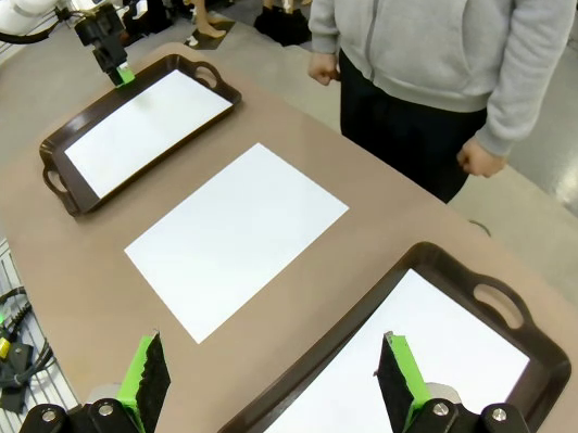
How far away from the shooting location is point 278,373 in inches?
18.25

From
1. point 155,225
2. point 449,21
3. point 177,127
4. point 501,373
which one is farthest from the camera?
point 177,127

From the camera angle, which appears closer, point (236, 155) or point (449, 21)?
point (449, 21)

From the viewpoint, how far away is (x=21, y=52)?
3.187m

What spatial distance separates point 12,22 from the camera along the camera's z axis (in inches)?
21.19

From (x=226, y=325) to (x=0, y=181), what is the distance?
2.192 feet

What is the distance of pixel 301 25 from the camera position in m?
2.345

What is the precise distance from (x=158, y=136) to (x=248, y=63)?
5.773 feet

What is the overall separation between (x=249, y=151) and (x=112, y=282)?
0.319 meters

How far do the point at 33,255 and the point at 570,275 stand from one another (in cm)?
181.9

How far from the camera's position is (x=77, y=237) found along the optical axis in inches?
24.33

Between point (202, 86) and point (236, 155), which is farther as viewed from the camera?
point (202, 86)

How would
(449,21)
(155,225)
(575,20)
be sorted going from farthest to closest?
1. (575,20)
2. (155,225)
3. (449,21)

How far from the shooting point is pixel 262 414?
0.429m

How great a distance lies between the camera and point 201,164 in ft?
2.198

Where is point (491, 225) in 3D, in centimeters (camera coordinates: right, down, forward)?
(85.5, 3.1, 150.2)

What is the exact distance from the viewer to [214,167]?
2.171 ft

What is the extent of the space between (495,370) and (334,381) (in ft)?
0.688

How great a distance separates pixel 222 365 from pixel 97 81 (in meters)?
2.711

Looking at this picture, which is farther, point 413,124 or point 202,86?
point 202,86

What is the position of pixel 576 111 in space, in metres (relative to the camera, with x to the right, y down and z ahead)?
(1.708, -0.635, 1.819)

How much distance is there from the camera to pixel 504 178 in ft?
5.305

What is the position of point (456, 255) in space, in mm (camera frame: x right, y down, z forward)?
(239, 54, 521)
